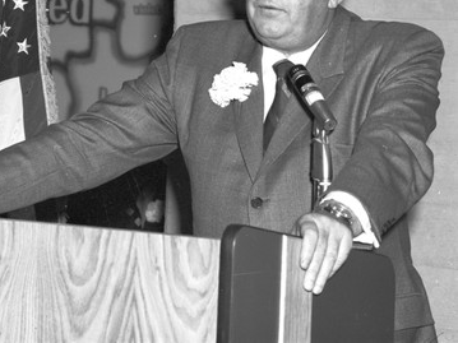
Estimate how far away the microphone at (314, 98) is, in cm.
285.8
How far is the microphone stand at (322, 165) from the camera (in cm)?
286.5
